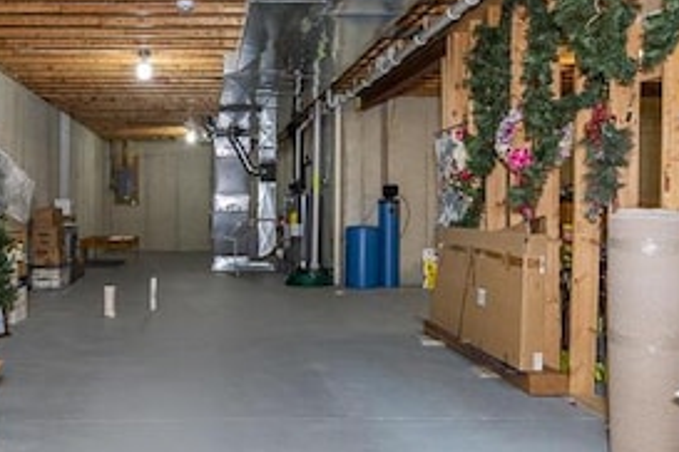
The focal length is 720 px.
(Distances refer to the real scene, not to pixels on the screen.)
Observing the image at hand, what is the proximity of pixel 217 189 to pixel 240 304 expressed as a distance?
4.54m

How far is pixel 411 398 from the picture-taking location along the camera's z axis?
4189 mm

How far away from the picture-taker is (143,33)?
6.34 metres

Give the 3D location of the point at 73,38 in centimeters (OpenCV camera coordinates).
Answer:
(-250, -175, 637)

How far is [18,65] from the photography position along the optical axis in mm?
7565

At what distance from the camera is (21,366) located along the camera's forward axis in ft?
14.9

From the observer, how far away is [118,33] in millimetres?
6279

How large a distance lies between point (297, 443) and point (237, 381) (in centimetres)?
118

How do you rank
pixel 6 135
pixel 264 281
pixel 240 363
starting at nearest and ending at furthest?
1. pixel 240 363
2. pixel 6 135
3. pixel 264 281

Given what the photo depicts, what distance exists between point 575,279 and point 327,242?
238 inches

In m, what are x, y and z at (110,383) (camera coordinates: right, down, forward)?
(-1.41, 0.96, 4.22)

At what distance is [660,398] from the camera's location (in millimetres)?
3138

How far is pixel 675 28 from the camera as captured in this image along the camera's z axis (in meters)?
3.35

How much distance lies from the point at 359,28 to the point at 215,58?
9.15 feet

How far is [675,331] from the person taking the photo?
3.12 metres

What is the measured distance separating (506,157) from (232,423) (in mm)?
2503

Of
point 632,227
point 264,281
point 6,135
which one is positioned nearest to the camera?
point 632,227

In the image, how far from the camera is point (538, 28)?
458 centimetres

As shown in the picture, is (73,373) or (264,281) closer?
(73,373)

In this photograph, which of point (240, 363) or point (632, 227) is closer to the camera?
point (632, 227)

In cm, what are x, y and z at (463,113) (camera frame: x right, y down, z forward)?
(92, -89, 590)

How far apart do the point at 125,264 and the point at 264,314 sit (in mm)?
5971

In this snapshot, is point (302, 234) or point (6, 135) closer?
point (6, 135)
